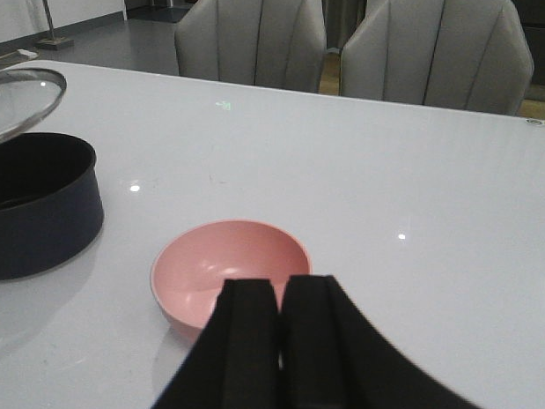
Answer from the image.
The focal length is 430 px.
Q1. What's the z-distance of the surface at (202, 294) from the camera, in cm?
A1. 40.0 cm

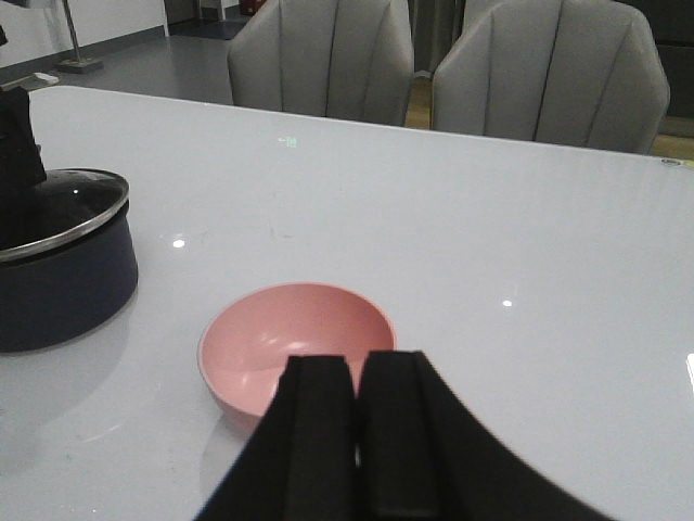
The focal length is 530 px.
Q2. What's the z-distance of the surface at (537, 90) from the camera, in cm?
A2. 115.5 cm

